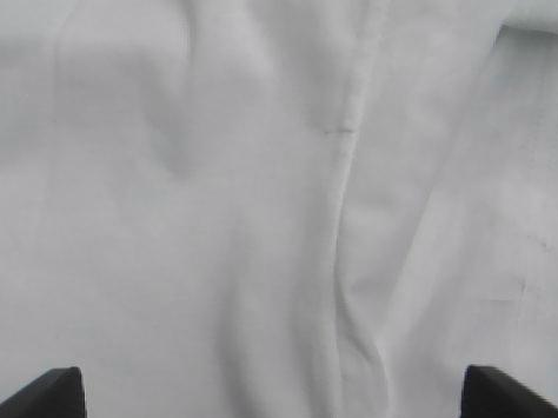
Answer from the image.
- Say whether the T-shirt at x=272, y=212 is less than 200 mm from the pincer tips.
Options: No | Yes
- Yes
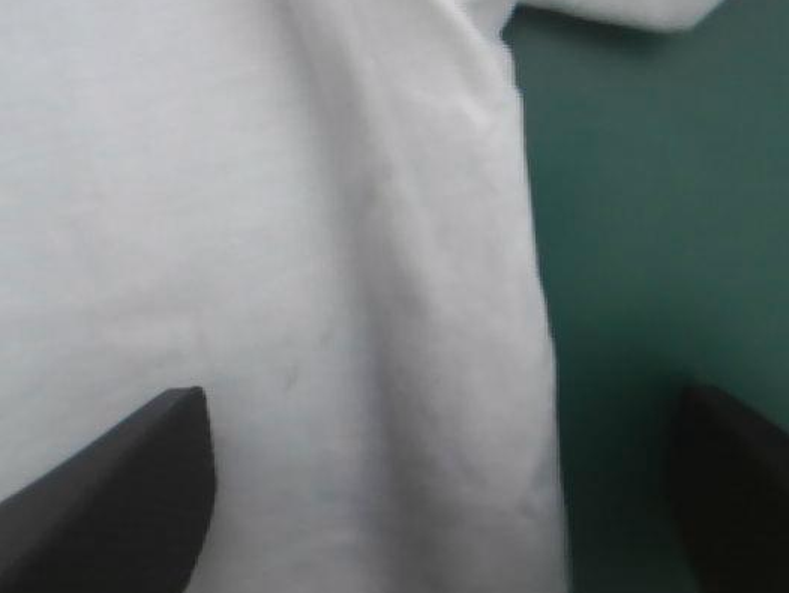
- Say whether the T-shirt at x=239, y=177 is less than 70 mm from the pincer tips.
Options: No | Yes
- Yes
